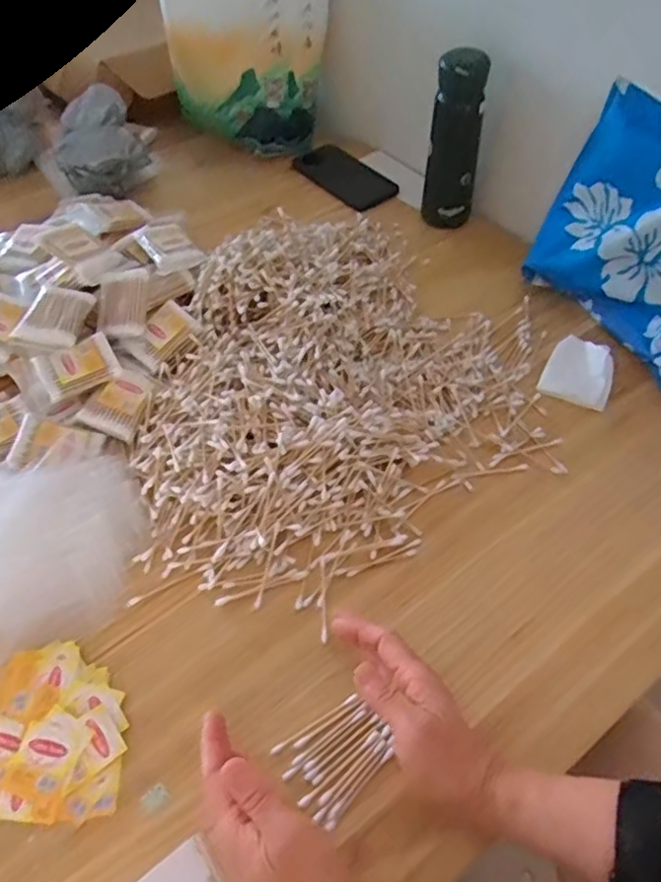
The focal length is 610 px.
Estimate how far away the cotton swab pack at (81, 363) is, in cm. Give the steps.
Opposite edges: (40, 383), (115, 354)
Real size ≈ 8.0 cm
Size in the image = √((115 − 40)² + (383 − 354)²) = 80 px
Distance = focal length × real size ÷ size in the image = 610 × 8.0 ÷ 80 = 61.0 cm
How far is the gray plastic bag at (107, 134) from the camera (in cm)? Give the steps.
Opposite edges: (74, 99), (127, 195)
Real size ≈ 15.0 cm
Size in the image = √((127 − 74)² + (195 − 99)²) = 110 px
Distance = focal length × real size ÷ size in the image = 610 × 15.0 ÷ 110 = 83.2 cm
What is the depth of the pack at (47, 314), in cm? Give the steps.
Opposite edges: (9, 339), (95, 297)
Real size ≈ 9.9 cm
Size in the image = √((95 − 9)² + (339 − 297)²) = 96 px
Distance = focal length × real size ÷ size in the image = 610 × 9.9 ÷ 96 = 62.9 cm
